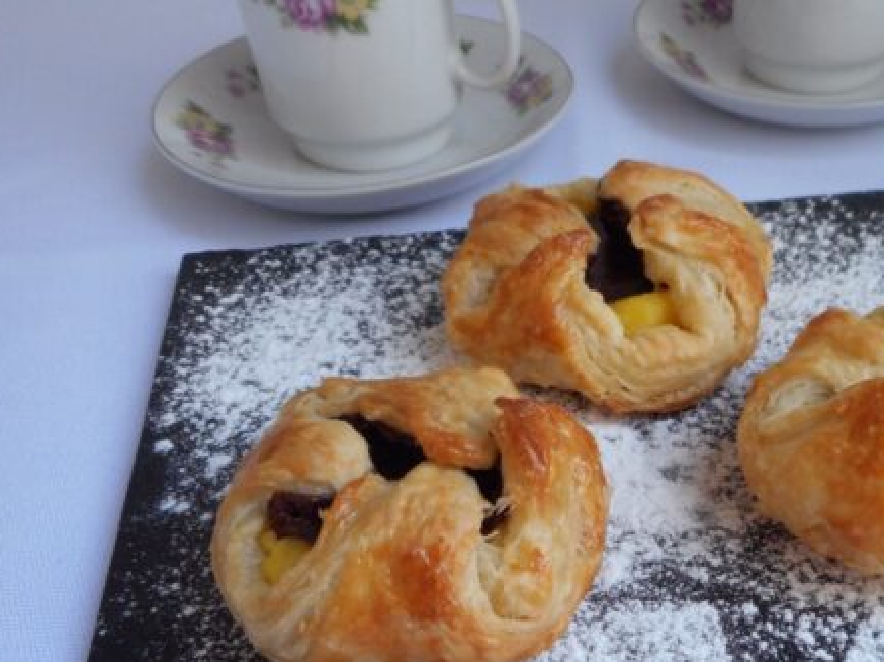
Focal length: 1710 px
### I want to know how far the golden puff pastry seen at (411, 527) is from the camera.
16.2 inches

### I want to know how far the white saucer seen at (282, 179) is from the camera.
22.9 inches

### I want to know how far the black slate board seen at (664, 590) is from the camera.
17.6 inches

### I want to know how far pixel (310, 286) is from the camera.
21.5 inches

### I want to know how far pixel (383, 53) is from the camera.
21.2 inches

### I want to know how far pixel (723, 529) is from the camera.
18.3 inches

